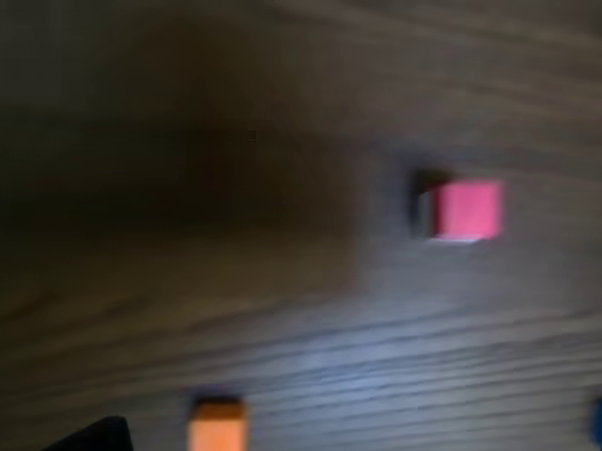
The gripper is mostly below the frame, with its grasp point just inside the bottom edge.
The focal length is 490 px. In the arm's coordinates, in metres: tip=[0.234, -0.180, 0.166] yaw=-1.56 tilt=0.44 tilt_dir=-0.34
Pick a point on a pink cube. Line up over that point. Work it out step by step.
Pink cube: pixel (467, 212)
Where the gripper would land: (314, 319)
Error right in the image ≈ 0.073 m
Error up in the image ≈ 0.060 m
Image right, in the arm's axes = (cos(yaw), sin(yaw)) = (cos(-1.56), sin(-1.56)) = (0.011, -1.000)
Image up, in the arm's axes = (-sin(yaw), cos(yaw)) = (1.000, 0.011)
Move = error right × image right + error up × image up = 0.073 × (0.011, -1.000) + 0.060 × (1.000, 0.011) = (0.061, -0.072) m
Goal = tip + move = (0.234, -0.180) + (0.061, -0.072) = (0.295, -0.252) m
Length of the move = √(0.061² + (-0.072)²) = 0.094 m
Lined up to begin with (within 0.02 m)? 0.094 ≥ 0.02, so no
